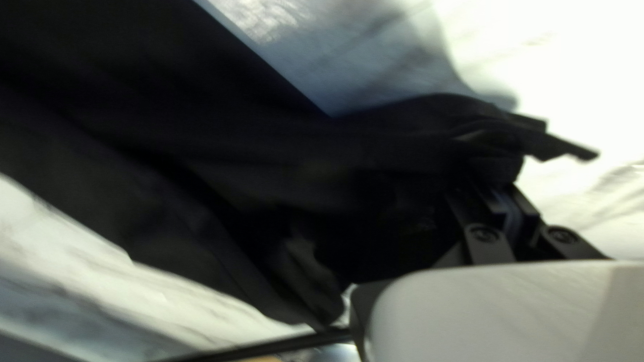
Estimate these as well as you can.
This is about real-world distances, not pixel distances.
> From point x=361, y=114, how far is point x=268, y=345? A rough figure will do.
39 cm
> What's the camera's distance to point x=386, y=306? A rough figure will do.
7 cm
> does point x=361, y=114 sit closer to the lens than point x=426, y=311 does
no
> Checking: how far is point x=268, y=345 from my camera right now? A rough figure will do.
49 cm
> Could you check which is nearer to the camera, point x=545, y=313 or point x=491, y=29?
point x=545, y=313
> Can you tell how far point x=223, y=80 is from the camera? A rough figure will do.
20 cm
